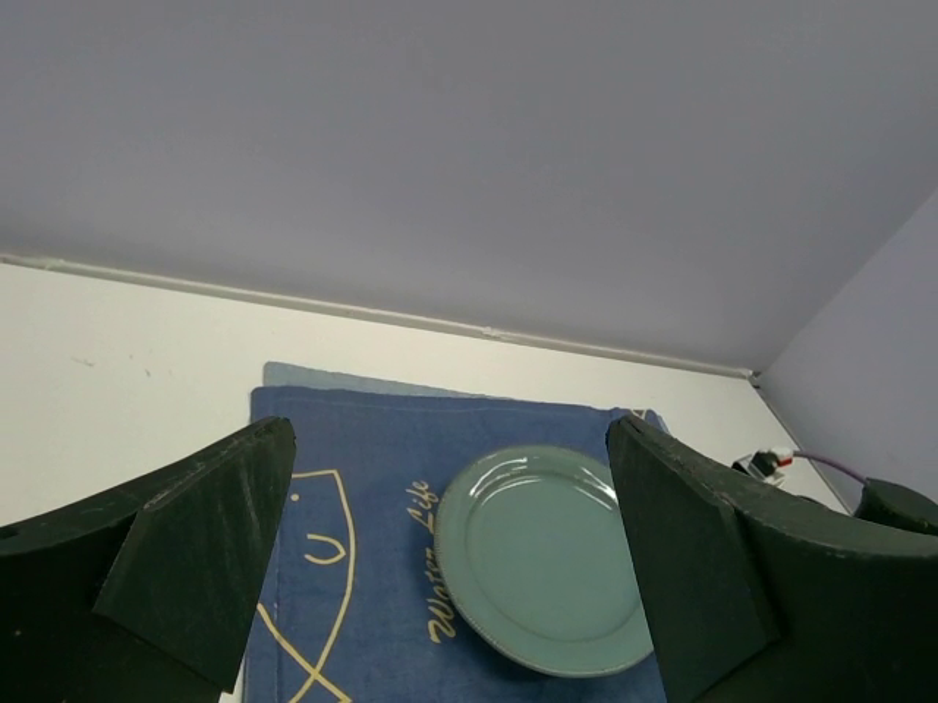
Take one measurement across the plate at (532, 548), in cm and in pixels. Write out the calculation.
Physical size ≈ 22.2 cm
Edge pixels: (507, 448), (562, 675)
Apparent size = √((562 - 507)² + (675 - 448)²) = 234 px
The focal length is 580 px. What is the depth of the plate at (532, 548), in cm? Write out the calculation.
Depth = focal length · physical size / apparent size = 580 · 22.2 / 234 = 55.0 cm
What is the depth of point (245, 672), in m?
0.394
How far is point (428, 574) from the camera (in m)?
0.495
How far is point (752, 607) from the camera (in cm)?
7.5
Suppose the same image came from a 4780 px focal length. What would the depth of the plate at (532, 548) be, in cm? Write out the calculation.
Depth = focal length · physical size / apparent size = 4780 · 22.2 / 234 = 453.5 cm
